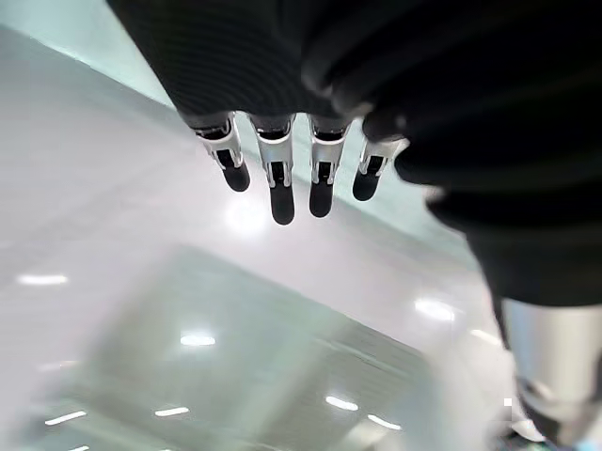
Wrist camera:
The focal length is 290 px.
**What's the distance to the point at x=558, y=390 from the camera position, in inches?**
3.7

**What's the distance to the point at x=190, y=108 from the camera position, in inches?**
3.4

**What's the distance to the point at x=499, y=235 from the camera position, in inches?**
2.5

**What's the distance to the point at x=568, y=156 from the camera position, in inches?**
1.9

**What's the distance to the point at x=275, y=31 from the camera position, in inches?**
2.3

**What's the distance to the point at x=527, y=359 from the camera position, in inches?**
3.7

